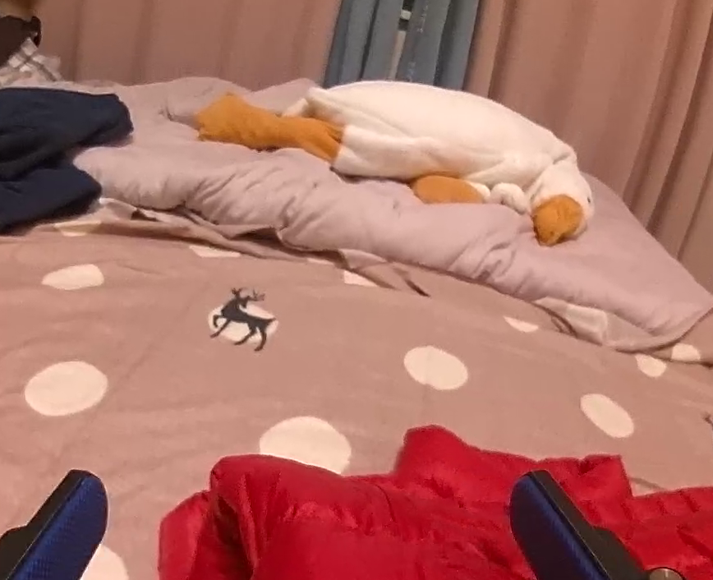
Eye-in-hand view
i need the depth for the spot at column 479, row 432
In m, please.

0.433 m

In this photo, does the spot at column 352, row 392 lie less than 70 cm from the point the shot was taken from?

Yes

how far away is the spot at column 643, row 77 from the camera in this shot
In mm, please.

1298 mm

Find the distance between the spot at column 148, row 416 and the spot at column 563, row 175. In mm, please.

869 mm

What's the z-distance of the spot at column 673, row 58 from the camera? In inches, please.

50.2 in

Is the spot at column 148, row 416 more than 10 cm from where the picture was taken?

Yes

